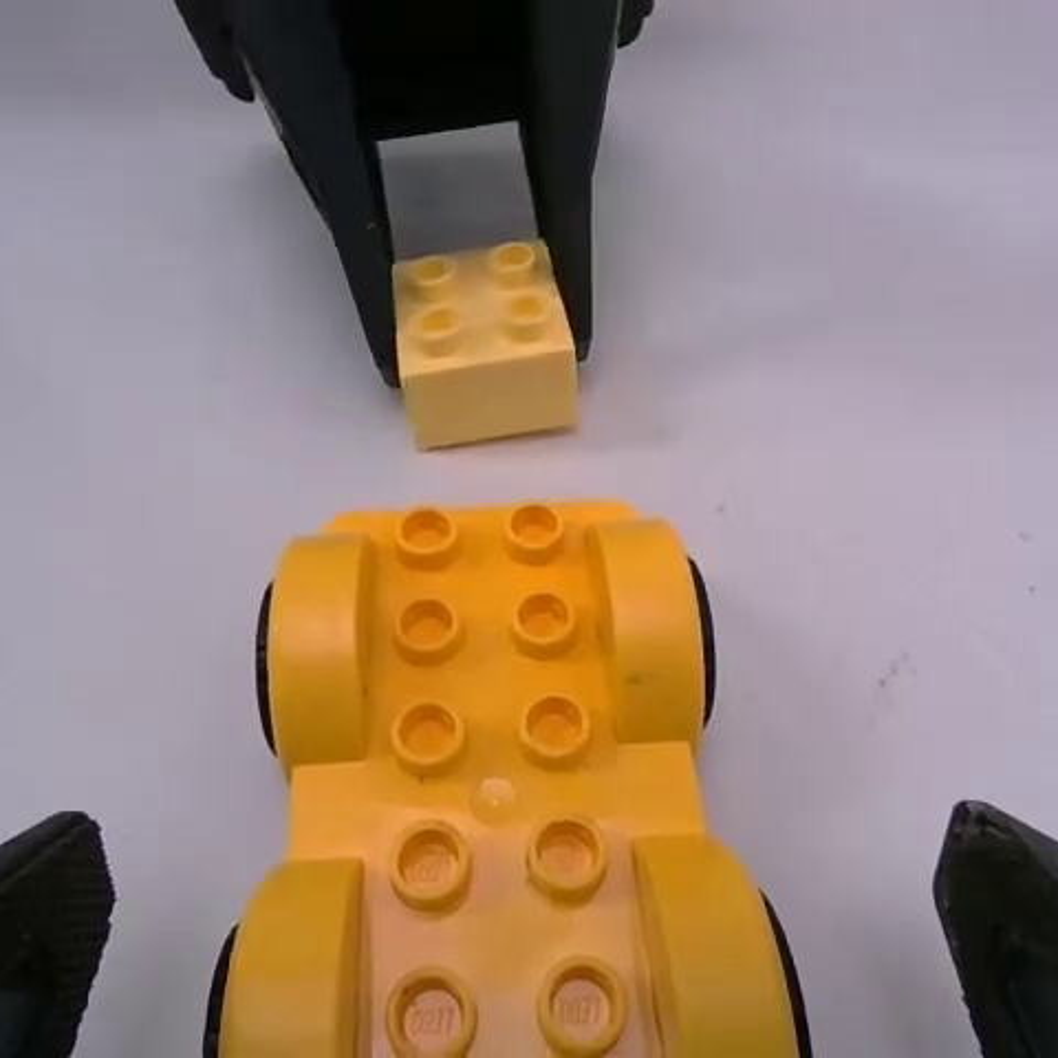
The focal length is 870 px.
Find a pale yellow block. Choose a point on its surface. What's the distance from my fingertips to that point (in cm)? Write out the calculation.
Where the fingertips would meet: pixel (520, 856), depth ≈ 9.5 cm
Pale yellow block: pixel (490, 400), depth ≈ 16.2 cm
Ahead = object depth - fingertip depth = 16.2 - 9.5 = 6.7 cm
Right of the fingertips ≈ -0.5 cm
Down from the fingertips ≈ -6.1 cm
Total distance = sqrt(ahead^2 + right^2 + down^2) = sqrt(6.7^2 + (-0.5)^2 + (-6.1)^2) = 9.1 cm
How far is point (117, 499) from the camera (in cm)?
16.7
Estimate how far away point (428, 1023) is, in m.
0.091
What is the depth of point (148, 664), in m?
0.144
